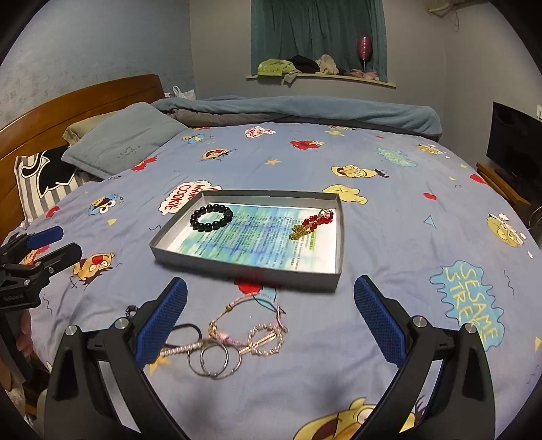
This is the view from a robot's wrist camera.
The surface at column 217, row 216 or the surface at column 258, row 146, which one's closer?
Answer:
surface at column 217, row 216
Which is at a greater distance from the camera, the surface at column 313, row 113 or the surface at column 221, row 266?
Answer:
surface at column 313, row 113
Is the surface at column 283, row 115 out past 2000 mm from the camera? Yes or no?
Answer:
no
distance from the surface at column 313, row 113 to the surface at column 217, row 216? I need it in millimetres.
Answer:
915
